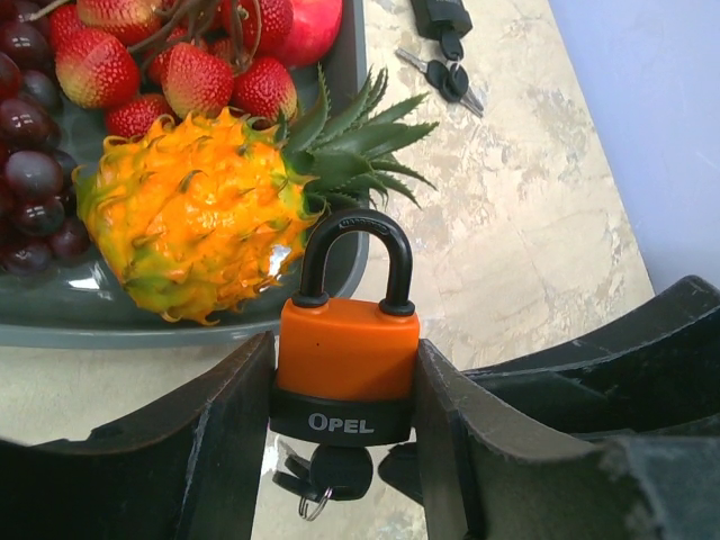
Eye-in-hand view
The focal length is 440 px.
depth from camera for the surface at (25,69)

The surface at (25,69) sits 8.4 inches from the camera.

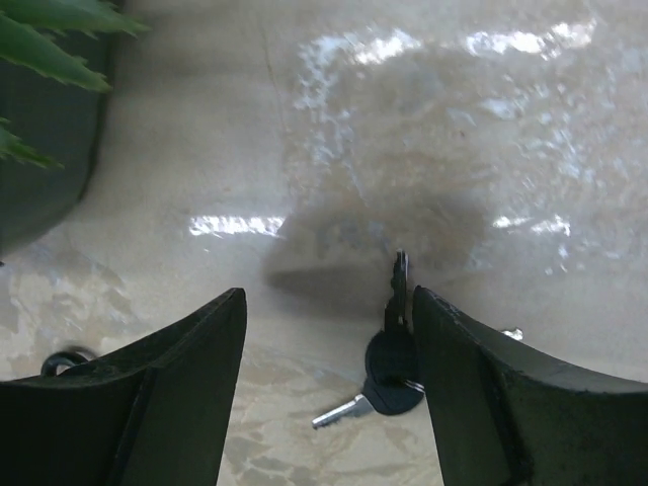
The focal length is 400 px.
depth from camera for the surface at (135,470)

The surface at (135,470) sits 2.7 inches from the camera.

